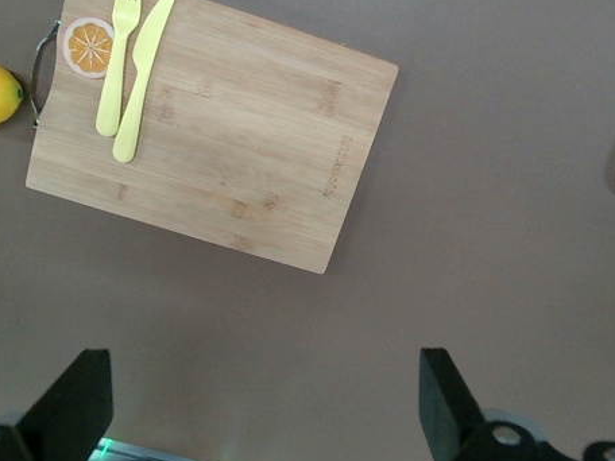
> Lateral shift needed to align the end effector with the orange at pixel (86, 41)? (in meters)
Left: 0.195 meters
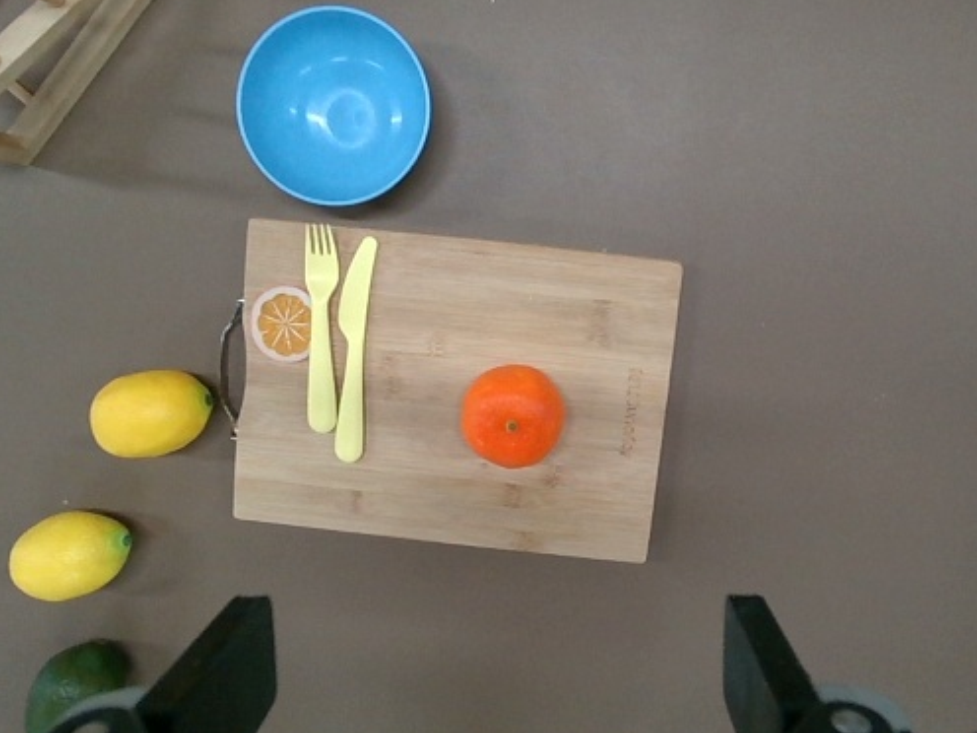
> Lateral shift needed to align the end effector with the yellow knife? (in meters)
Left: 0.138 meters
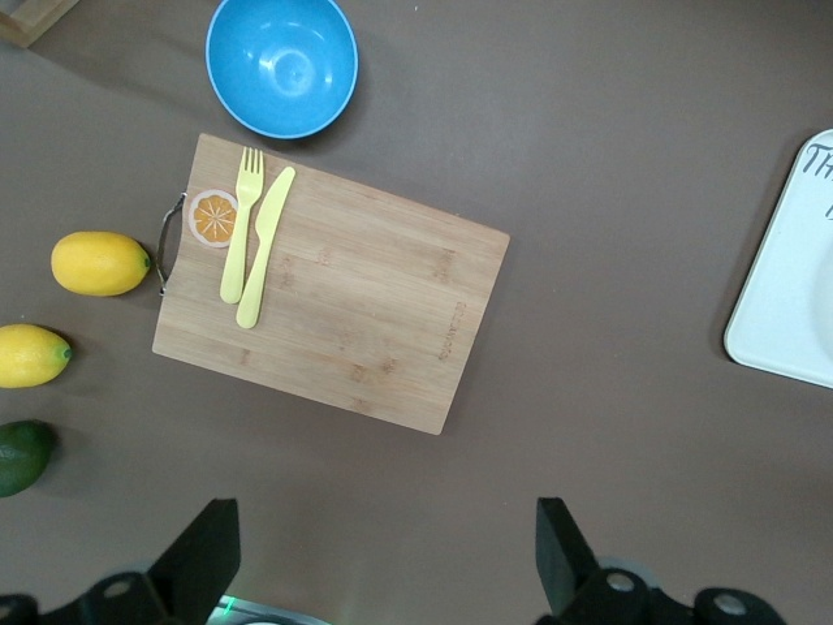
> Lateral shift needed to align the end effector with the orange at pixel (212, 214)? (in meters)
Left: 0.199 meters
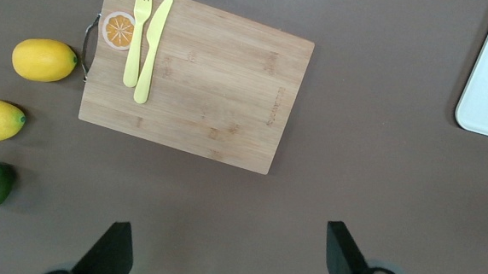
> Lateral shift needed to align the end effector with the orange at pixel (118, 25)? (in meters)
Left: 0.192 meters
